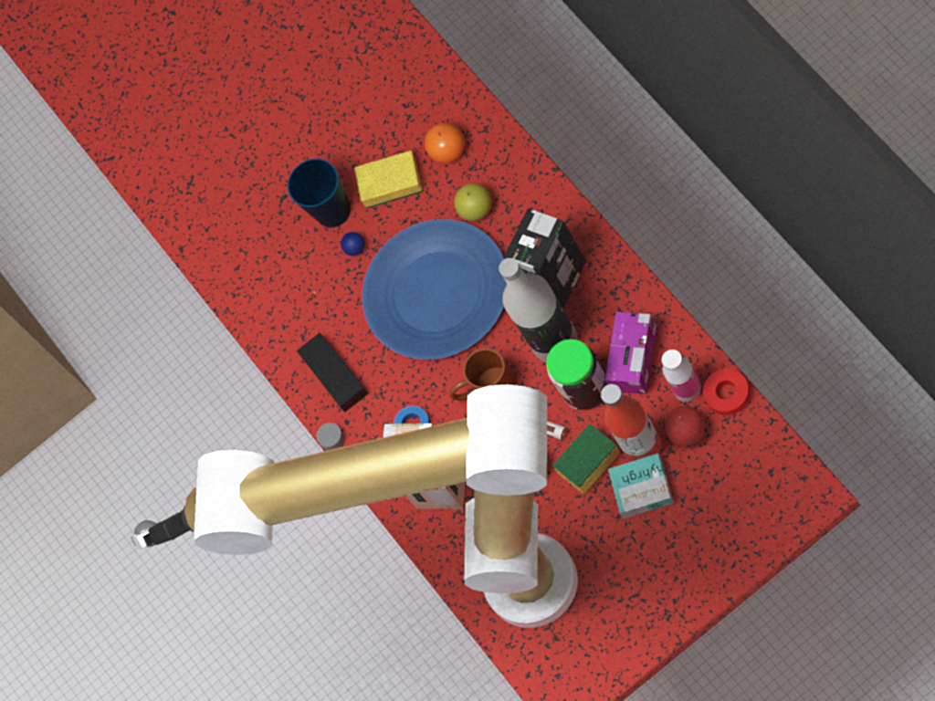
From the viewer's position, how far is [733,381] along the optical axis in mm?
4758

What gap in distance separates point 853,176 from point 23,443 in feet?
6.274

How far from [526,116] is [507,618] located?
1451mm

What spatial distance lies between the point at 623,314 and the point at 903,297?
0.494m

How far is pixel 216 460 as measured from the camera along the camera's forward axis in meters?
4.311

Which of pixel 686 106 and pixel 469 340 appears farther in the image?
pixel 686 106

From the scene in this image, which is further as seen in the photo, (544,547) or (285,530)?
(285,530)

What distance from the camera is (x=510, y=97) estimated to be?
19.332ft

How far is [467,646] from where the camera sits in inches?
216.86

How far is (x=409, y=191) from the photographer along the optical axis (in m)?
5.024

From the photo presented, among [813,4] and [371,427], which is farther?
[813,4]

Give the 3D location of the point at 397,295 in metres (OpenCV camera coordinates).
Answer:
(-0.113, -0.089, 4.977)

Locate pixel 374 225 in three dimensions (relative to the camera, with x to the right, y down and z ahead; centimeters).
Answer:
(-15.1, -20.4, 503.8)

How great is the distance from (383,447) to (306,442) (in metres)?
1.553

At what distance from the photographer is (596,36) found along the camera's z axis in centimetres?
587.2

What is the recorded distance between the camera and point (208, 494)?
4300 mm

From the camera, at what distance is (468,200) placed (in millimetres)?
4949

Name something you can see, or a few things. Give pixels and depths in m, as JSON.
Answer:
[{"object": "jar", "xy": [576, 373], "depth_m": 4.718}, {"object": "bottle", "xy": [680, 376], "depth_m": 4.699}]
